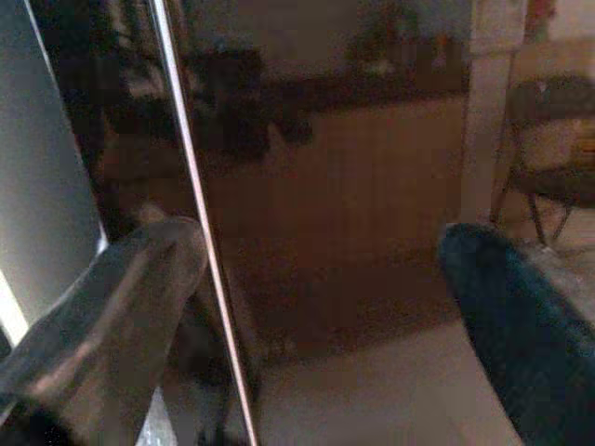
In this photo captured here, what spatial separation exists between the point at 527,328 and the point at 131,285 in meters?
0.070

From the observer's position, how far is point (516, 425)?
0.233 feet

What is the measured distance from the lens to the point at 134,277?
0.067m

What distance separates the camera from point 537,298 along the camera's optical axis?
6.5cm

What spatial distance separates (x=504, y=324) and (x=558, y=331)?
0.033ft

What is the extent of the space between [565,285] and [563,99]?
0.179 m

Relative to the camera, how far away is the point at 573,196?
219 millimetres

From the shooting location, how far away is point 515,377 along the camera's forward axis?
6.9cm

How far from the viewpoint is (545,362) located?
62 mm

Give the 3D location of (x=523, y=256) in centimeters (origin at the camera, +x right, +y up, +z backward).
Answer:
(4.4, -0.8, -7.4)

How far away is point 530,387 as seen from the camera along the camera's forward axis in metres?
0.065

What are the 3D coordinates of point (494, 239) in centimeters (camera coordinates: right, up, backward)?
(4.4, -0.5, -8.4)

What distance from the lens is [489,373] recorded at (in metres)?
0.078

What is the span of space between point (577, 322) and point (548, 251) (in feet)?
0.067

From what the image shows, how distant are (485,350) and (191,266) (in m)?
0.066

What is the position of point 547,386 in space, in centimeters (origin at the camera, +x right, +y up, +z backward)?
(4.1, -2.8, -6.2)

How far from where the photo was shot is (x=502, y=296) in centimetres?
7.2
